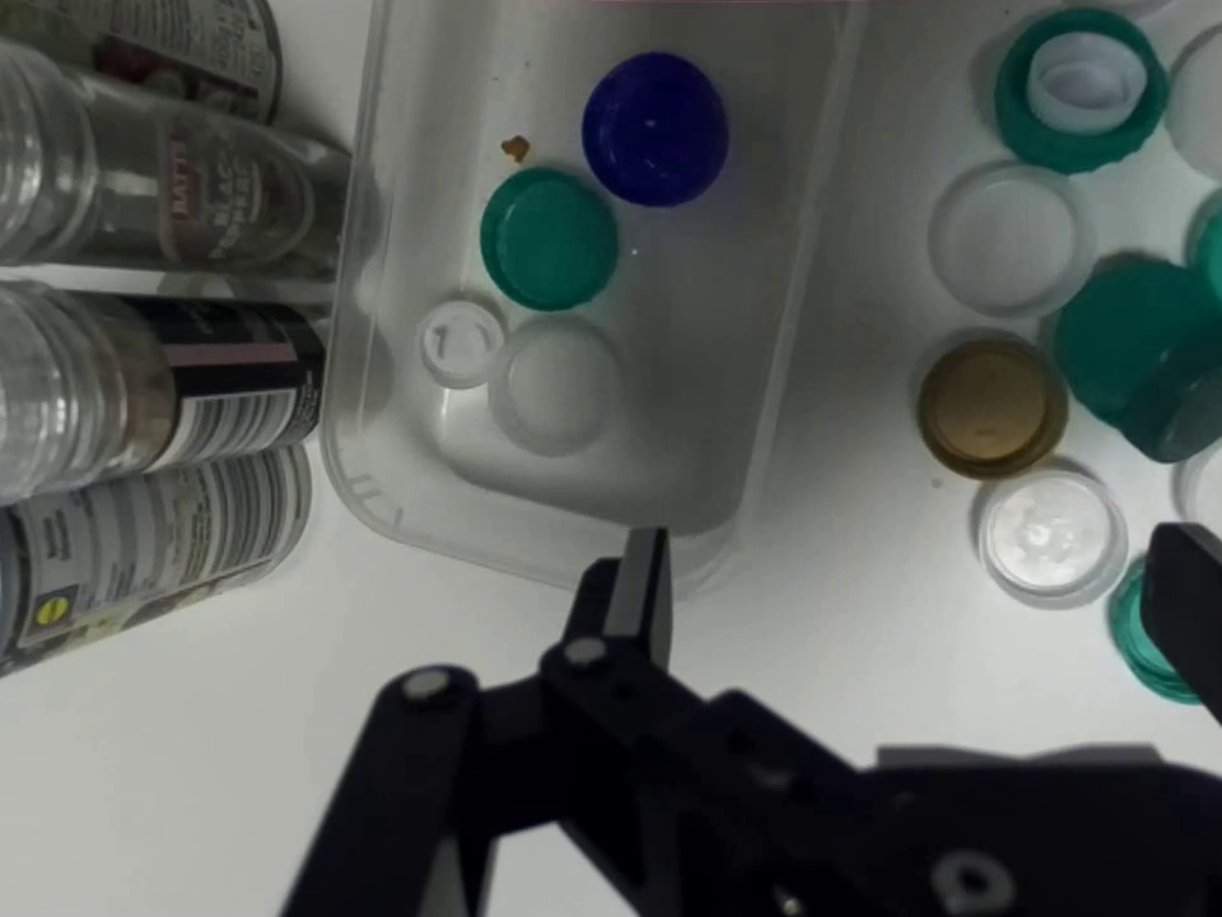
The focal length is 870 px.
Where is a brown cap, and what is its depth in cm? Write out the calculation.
Position in the image: (993, 406)
Endpoints: (925, 445), (1056, 370)
Size in the image = sqrt((1056 - 925)^2 + (445 - 370)^2) = 151 px
Physical size ≈ 4.0 cm
Distance from the camera = focal length * physical size / size in the image = 870 * 4.0 / 151 = 23.0 cm
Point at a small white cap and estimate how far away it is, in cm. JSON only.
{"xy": [461, 343], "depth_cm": 26.4}
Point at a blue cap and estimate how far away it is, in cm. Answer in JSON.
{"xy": [654, 127], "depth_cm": 24.4}
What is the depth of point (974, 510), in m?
0.252
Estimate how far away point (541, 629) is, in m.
0.284
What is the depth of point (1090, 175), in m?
0.234
